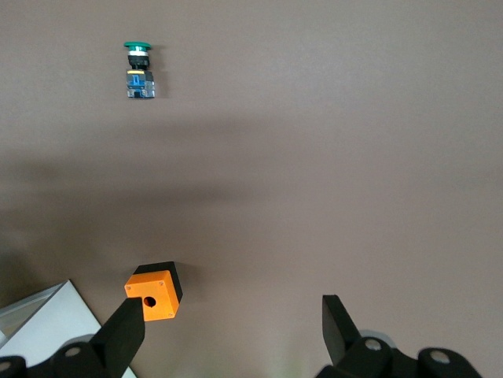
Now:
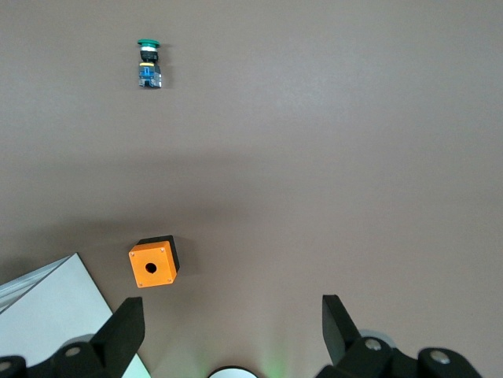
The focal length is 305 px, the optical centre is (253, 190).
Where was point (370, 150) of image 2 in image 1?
[400, 166]
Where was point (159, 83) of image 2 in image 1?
[152, 93]
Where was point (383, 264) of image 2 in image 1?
[410, 291]
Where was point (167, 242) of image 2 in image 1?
[167, 272]
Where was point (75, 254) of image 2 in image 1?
[68, 282]
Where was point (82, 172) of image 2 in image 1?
[70, 194]
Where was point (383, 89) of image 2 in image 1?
[417, 95]
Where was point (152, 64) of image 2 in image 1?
[142, 72]
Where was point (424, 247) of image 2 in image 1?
[459, 274]
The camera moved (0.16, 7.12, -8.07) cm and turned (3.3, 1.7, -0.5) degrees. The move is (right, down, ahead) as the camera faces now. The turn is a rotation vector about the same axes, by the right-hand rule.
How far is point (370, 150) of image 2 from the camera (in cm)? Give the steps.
In image 1: (400, 166)
Lens distortion: small
With the camera's turn undone = (400, 166) rotated by (-3.3, -1.7, 0.5) degrees = (389, 185)
Shift in y = 185 - 150 = 35 px
Pixels from centre = 185 - 190 = -5 px
Depth = (focal length * move down - pixels from centre * move ahead) / shift = (305 * 7.12 - (-5) * (-8.07)) / 35 = (2171.6 - 40.35) / 35 = 2131.25 / 35 = 60.9 cm
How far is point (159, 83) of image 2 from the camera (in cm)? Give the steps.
In image 1: (152, 93)
Lens distortion: small
With the camera's turn undone = (152, 93) rotated by (-3.3, -1.7, 0.5) degrees = (144, 110)
Shift in y = 110 - 83 = 27 px
Pixels from centre = 110 - 190 = -80 px
Depth = (focal length * move down - pixels from centre * move ahead) / shift = (305 * 7.12 - (-80) * (-8.07)) / 27 = (2171.6 - 645.6) / 27 = 1526 / 27 = 56.5 cm
